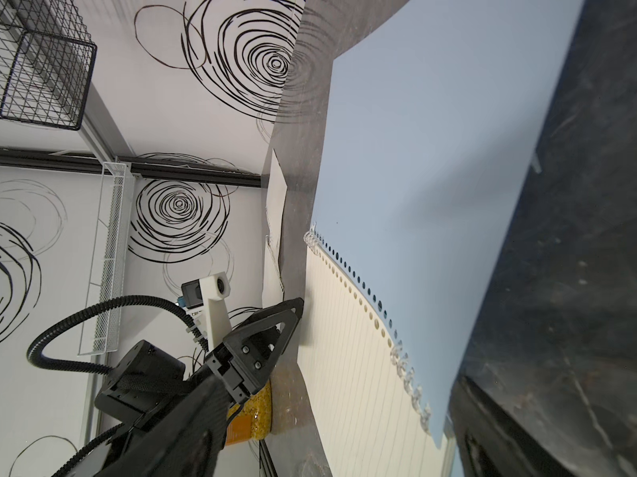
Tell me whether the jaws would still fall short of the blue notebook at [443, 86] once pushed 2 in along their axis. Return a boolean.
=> True
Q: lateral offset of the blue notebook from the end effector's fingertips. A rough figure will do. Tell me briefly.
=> Probably 2 in to the right.
